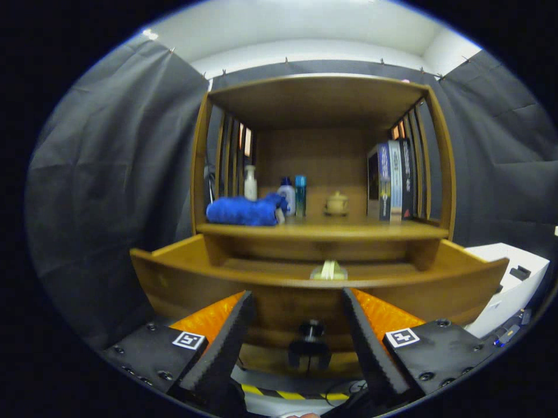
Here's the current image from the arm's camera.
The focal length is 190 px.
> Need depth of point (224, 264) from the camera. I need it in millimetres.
481 mm.
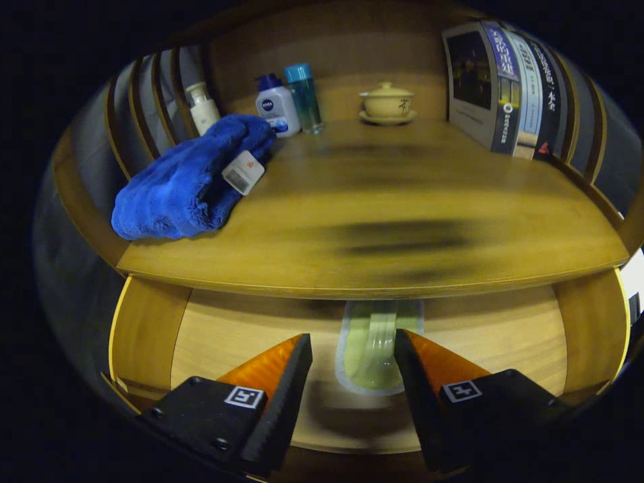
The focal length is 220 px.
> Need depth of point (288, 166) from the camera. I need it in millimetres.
224 mm.
